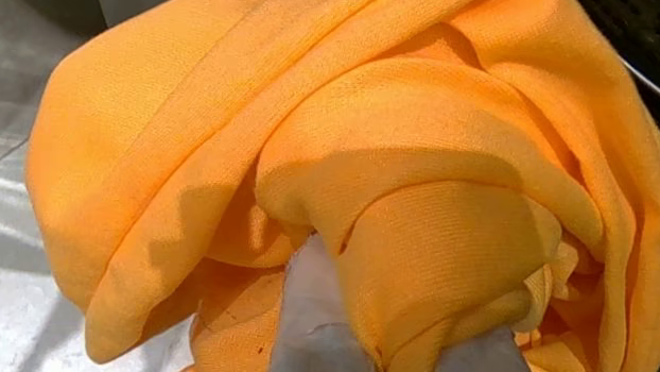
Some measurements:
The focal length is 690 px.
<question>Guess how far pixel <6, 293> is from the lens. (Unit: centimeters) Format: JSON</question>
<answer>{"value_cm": 65.1}</answer>
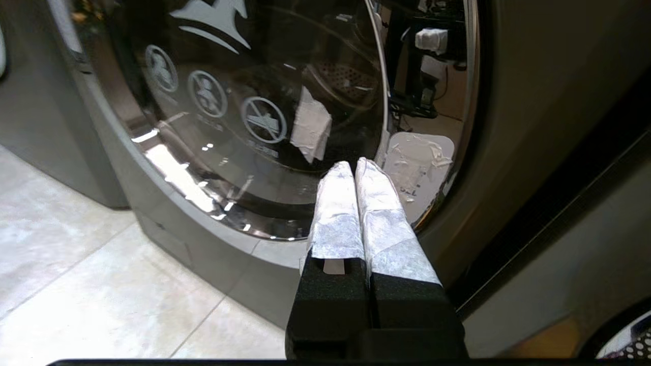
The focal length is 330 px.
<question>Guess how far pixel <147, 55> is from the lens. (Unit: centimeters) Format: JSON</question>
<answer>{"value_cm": 39.5}</answer>
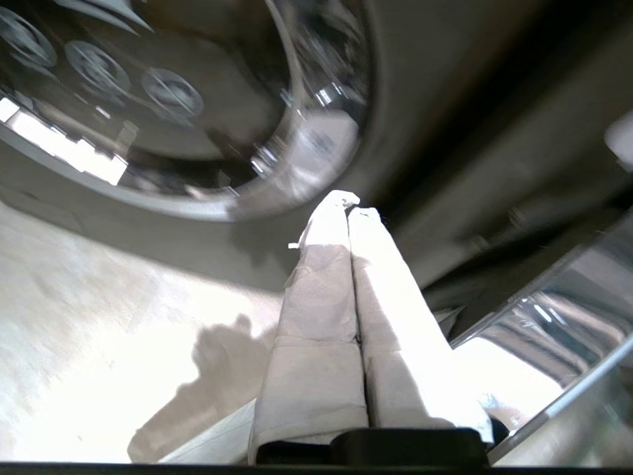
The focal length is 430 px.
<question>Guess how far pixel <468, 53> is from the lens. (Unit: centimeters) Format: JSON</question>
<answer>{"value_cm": 34.0}</answer>
